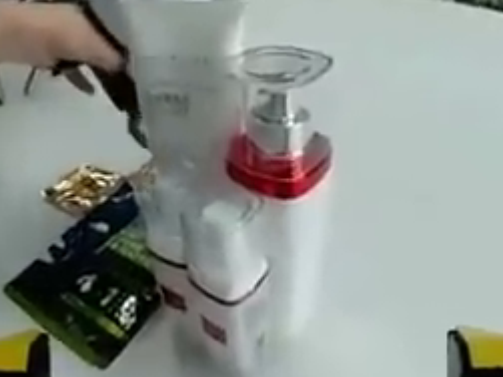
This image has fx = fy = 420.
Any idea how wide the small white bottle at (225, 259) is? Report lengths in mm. roughly 33 millimeters
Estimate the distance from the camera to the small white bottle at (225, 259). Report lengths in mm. roughly 158 millimeters
